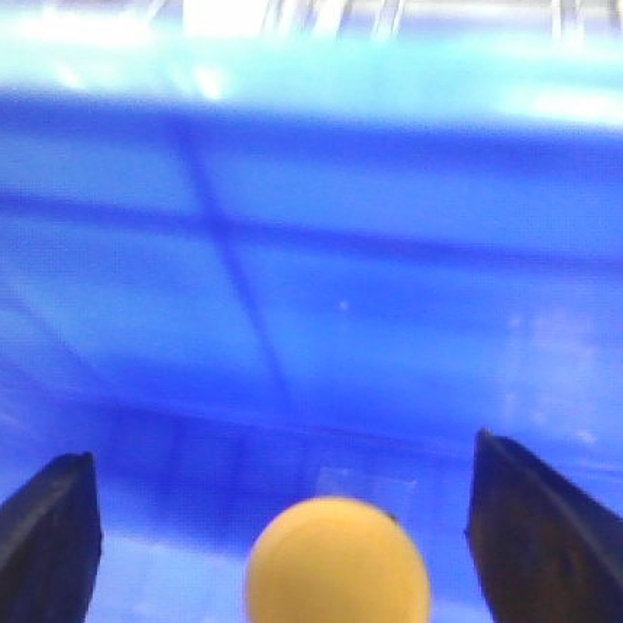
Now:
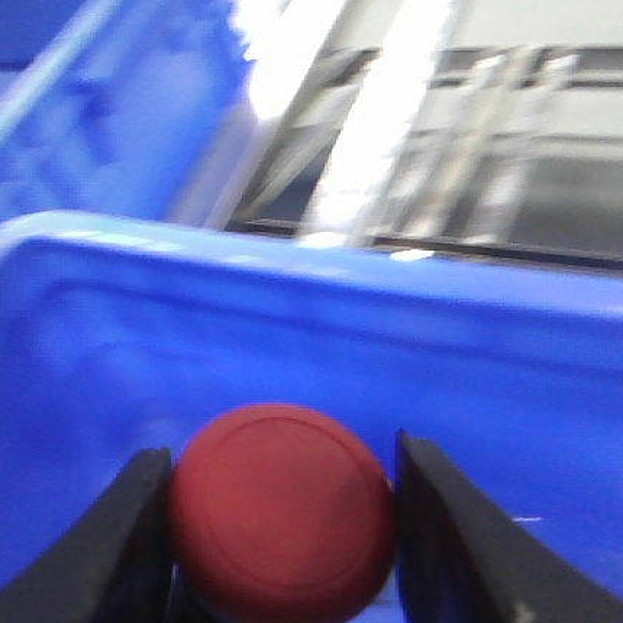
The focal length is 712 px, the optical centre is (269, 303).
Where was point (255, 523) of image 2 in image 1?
moved
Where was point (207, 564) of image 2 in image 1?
moved
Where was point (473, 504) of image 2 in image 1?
on the gripper
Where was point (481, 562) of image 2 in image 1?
on the gripper
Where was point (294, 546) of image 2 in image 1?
moved
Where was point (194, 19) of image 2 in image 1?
out of view
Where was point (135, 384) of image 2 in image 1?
out of view
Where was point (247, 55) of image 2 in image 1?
out of view
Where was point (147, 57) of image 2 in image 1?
out of view
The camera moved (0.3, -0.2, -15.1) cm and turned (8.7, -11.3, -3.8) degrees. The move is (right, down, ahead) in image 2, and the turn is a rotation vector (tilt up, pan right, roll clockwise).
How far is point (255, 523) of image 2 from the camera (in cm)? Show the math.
In image 1: it moved, so can't triangulate
Depth: about 9.0 cm
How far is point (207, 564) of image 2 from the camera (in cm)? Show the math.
In image 1: it moved, so can't triangulate
Depth: about 8.8 cm
